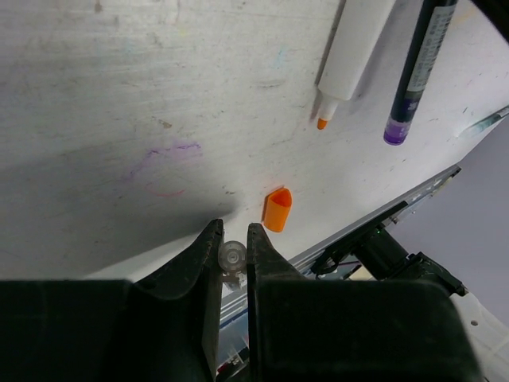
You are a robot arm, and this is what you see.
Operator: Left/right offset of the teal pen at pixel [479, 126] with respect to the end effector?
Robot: 11.1 inches right
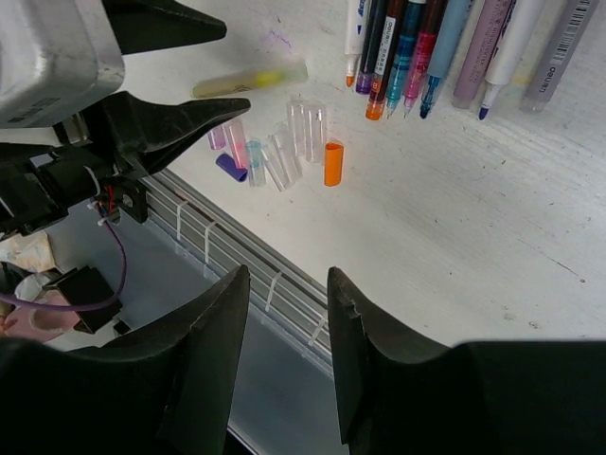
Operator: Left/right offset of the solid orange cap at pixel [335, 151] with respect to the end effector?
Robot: 1.1 inches right
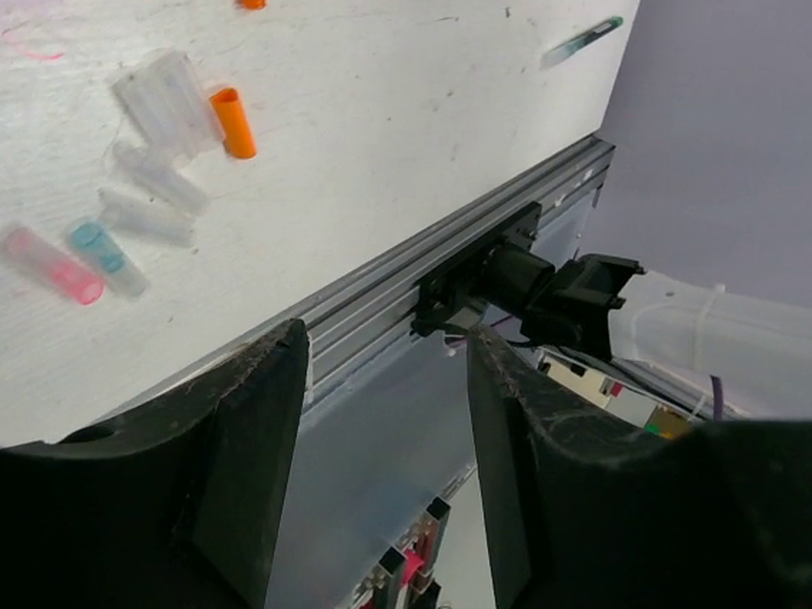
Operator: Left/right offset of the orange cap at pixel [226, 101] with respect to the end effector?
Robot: 2.9 inches left
